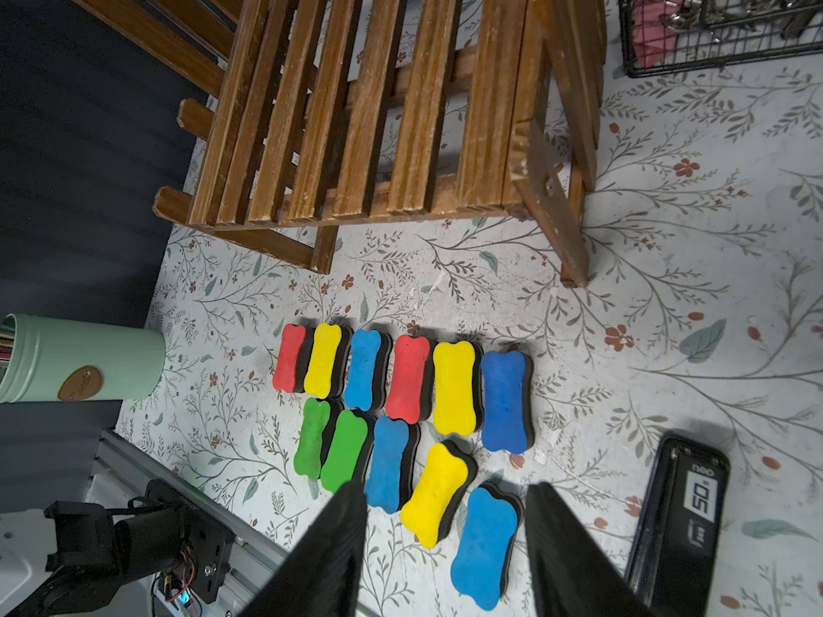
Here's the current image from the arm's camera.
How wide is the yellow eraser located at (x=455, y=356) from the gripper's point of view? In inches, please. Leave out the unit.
1.4
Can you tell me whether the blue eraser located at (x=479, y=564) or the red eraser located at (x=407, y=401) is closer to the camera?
blue eraser
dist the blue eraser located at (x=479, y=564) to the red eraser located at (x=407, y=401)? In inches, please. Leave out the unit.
5.0
